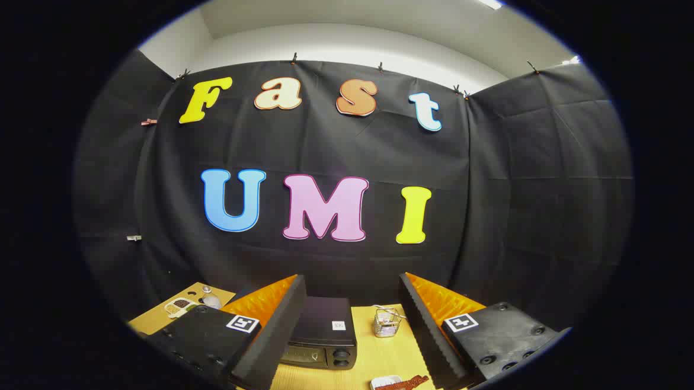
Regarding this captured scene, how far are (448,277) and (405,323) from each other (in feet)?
1.60

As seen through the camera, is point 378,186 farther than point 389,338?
Yes

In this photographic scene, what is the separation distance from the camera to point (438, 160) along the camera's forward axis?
897mm

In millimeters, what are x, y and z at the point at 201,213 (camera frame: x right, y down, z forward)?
(-697, 98, 732)

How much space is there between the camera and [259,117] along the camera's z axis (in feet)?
2.59

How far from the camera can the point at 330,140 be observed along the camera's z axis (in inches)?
32.57

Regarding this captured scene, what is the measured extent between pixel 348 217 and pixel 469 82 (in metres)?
1.48

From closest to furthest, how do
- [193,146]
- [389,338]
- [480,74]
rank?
[389,338]
[193,146]
[480,74]

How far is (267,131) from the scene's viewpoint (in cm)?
79.4

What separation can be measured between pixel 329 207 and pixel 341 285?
407mm

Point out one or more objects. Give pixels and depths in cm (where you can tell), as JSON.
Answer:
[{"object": "toaster oven", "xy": [322, 341], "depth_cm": 28.9}, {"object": "white tray", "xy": [179, 305]}, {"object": "small clear jar", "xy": [208, 298]}, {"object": "small wire basket", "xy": [386, 323]}, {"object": "small white dish", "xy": [381, 382]}]

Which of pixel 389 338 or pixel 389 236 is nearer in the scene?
pixel 389 338

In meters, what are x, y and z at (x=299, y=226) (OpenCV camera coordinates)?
(-0.199, 0.148, 0.785)

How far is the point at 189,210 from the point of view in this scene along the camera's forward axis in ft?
2.36

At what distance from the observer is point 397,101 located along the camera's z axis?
89.6cm

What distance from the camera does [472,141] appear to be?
0.93 m

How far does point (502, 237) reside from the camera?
2.311 ft

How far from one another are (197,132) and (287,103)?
522mm
